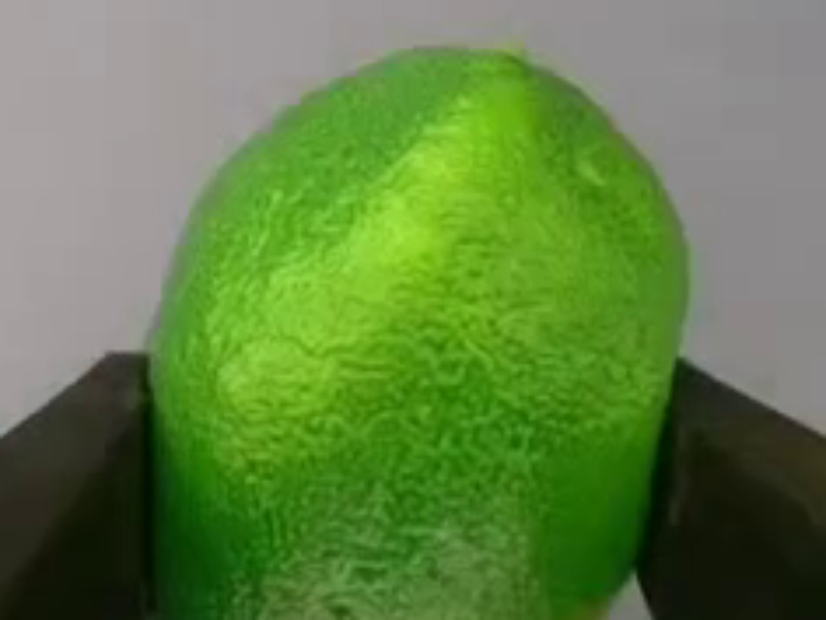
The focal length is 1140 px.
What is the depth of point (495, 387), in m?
0.08
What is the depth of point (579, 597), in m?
0.09
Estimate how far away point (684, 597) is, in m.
0.09
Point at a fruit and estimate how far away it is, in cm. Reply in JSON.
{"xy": [425, 285], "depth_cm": 8.4}
